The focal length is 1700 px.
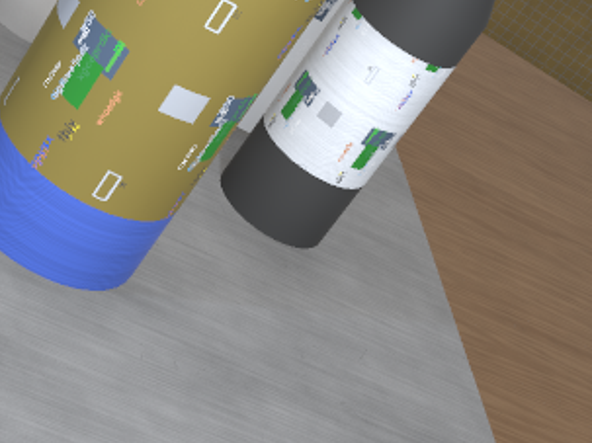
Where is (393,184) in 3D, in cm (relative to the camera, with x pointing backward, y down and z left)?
(-95.8, -2.1, -5.4)

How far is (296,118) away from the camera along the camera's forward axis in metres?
0.803

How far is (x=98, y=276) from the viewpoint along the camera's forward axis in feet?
2.277

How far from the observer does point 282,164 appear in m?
0.810

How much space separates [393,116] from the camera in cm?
79.5

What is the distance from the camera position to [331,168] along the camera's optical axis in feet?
2.645

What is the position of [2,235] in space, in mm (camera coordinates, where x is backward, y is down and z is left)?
(-680, 5, 118)

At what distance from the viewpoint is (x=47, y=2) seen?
2.701 ft

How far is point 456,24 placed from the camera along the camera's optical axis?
2.529ft

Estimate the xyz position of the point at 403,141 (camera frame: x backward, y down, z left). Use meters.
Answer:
(-2.938, -0.136, -0.182)

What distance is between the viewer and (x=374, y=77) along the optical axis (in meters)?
0.783

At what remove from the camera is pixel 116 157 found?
0.657 meters
